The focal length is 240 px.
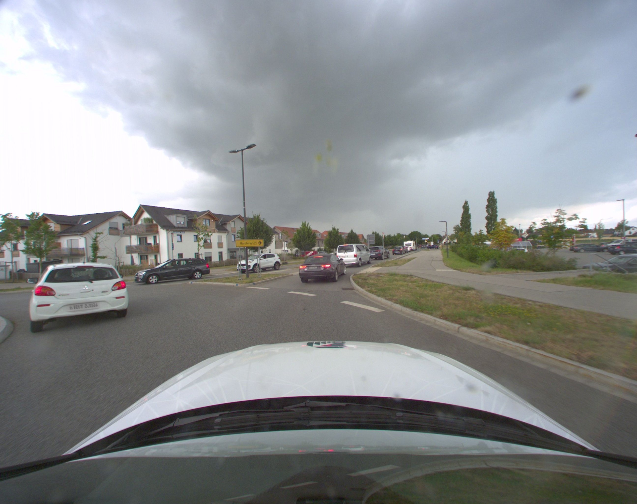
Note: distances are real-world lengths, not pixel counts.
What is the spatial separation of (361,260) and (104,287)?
17.0 metres

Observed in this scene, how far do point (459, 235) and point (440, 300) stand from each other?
69258mm

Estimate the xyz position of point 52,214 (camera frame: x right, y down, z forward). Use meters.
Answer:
(-42.88, -5.68, 37.82)

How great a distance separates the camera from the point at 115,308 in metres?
5.59

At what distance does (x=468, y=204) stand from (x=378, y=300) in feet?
280

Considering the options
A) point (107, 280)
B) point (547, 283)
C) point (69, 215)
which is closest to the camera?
point (107, 280)

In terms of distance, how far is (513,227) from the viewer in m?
27.1

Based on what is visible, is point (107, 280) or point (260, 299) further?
point (260, 299)

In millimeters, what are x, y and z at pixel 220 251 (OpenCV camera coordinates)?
(-18671, 236, 43548)

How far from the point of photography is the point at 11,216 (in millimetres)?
25490

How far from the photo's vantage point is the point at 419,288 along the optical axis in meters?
8.40

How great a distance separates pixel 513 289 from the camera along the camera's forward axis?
7.42 m

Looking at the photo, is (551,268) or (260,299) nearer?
(260,299)

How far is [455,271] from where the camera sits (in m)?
13.1

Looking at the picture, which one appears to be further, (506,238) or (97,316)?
(506,238)

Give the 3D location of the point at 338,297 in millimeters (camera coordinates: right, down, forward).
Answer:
(493, 1507, 7713)

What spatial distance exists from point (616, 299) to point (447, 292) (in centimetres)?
364

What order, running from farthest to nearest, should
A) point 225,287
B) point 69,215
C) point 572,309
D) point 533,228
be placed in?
point 69,215
point 533,228
point 225,287
point 572,309

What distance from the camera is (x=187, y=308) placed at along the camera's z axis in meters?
6.90

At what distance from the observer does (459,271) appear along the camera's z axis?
1300cm

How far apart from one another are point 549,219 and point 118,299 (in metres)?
22.2

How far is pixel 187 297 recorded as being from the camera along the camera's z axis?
8.98 m

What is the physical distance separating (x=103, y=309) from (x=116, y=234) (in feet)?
152
